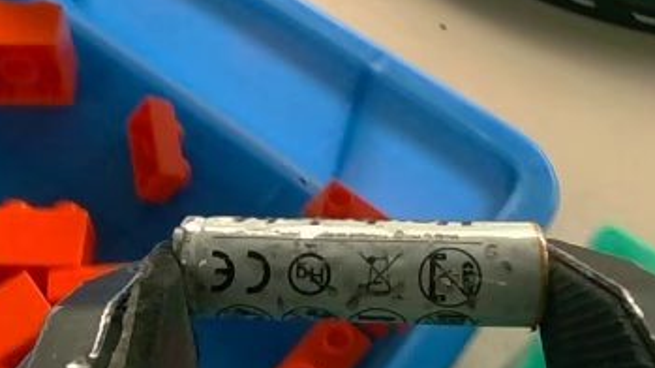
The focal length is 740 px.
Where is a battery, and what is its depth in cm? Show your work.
Location: (359, 271)
Endpoints: (358, 321), (361, 221)
Size in pixels = sqrt((361 - 358)^2 + (321 - 221)^2) = 100 px
Real size ≈ 1.3 cm
Depth = focal length * real size / size in pixels = 740 * 1.3 / 100 = 9.6 cm
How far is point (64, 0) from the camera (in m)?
0.257
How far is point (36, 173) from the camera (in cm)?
22.8
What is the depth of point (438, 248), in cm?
9.5
